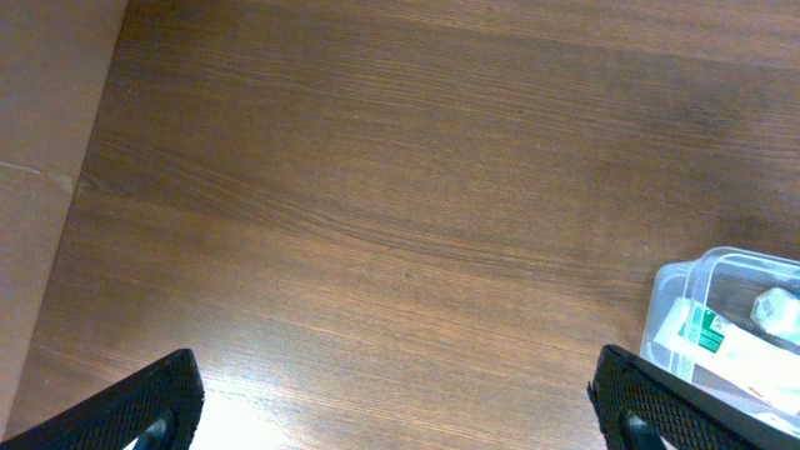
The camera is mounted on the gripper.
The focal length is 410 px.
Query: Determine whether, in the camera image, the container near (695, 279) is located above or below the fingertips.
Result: The container near (695, 279) appears above the fingertips in the camera image.
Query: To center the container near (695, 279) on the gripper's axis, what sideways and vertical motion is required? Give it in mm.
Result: Shift 246 mm to the right and 116 mm down.
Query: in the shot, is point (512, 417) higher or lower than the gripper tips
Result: Point (512, 417) is lower in the shot.
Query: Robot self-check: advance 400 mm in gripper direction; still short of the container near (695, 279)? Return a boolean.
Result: false
